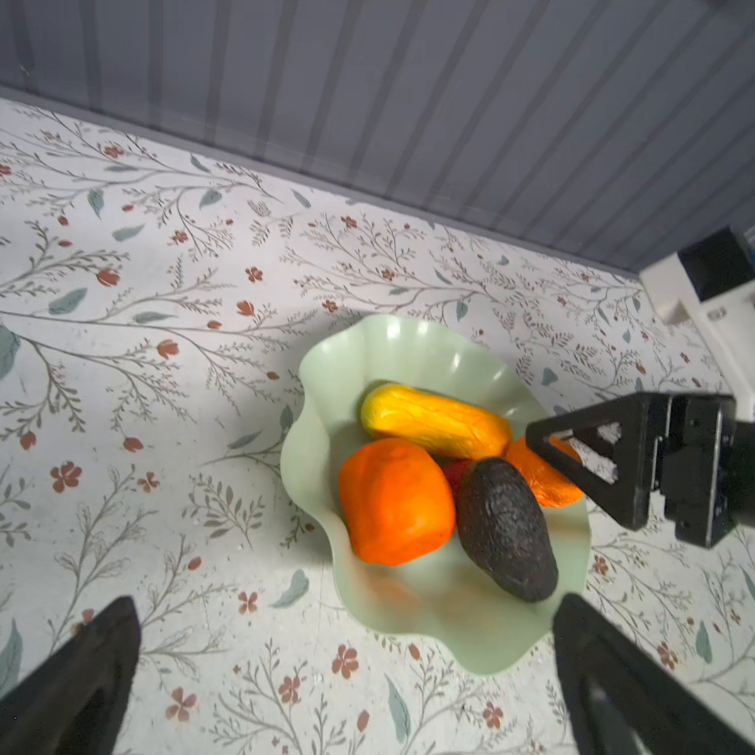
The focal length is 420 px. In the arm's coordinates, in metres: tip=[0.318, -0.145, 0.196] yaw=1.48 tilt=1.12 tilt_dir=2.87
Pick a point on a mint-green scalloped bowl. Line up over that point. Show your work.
Mint-green scalloped bowl: at (435, 596)
Where the gripper would land: (226, 673)
Gap right in the picture ≈ 0.124 m
Gap up in the picture ≈ 0.039 m
Picture right, in the arm's axes = (cos(yaw), sin(yaw)) = (cos(1.48), sin(1.48)) = (0.091, 0.996)
Picture up, in the arm's axes = (-sin(yaw), cos(yaw)) = (-0.996, 0.091)
Move = gap right · picture right + gap up · picture up = 0.124 · (0.091, 0.996) + 0.039 · (-0.996, 0.091) = (-0.028, 0.127) m
New position = tip + move = (0.318, -0.145) + (-0.028, 0.127) = (0.290, -0.018) m
Length of the move = √((-0.028)² + 0.127²) = 0.130 m
Lined up before moving (within 0.02 m)? 0.130 ≥ 0.02, so no
